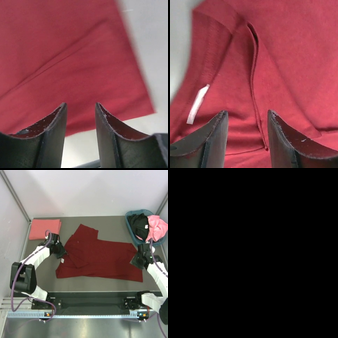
1. What's the distance to the maroon cloth seen at column 303, row 48 from the camera position?
22.1 centimetres
2. Find which of the white label seen at column 197, row 104 and pixel column 314, row 122 lies farther from the camera.
Pixel column 314, row 122
3. how far is it pixel column 264, row 162 to the white label seen at column 197, row 104
15.9 centimetres
4. Could you estimate how far pixel column 264, row 162 is from the camera?
28.6 centimetres
5. Please determine how far apart the maroon cloth seen at column 303, row 48 and pixel column 283, row 55 are.
2.7 centimetres
6. Less than 40 centimetres between the lens and pixel column 283, row 55? (yes/no)
Yes
